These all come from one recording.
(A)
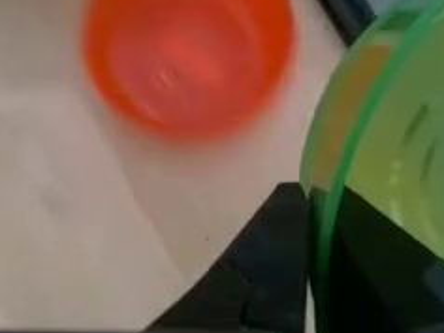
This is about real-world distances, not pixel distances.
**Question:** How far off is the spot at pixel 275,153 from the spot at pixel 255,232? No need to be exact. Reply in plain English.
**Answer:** That's roughly 28 centimeters.

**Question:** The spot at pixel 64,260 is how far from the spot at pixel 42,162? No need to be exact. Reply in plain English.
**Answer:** Just about 6 centimeters.

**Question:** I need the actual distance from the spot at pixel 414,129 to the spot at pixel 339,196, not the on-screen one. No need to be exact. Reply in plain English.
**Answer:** About 5 centimeters, straight-line.

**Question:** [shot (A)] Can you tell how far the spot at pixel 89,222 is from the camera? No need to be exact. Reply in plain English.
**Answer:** 35 centimeters.

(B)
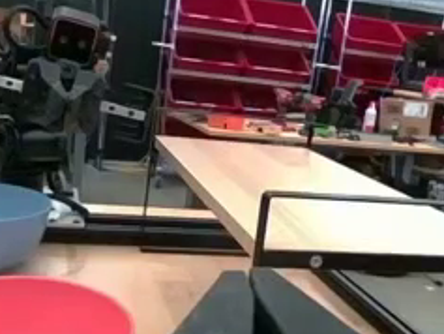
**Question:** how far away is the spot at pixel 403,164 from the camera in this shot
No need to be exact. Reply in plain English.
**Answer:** Roughly 361 centimeters from the viewpoint.

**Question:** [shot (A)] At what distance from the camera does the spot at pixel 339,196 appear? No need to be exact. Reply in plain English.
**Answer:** 9 centimeters from the camera.

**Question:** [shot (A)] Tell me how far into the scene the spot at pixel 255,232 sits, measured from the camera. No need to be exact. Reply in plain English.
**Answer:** 8 centimeters from the camera.

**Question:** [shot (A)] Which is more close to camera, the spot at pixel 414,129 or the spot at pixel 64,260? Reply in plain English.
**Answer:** the spot at pixel 414,129

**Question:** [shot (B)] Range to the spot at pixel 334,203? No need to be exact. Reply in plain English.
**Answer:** 50 centimeters from the camera.

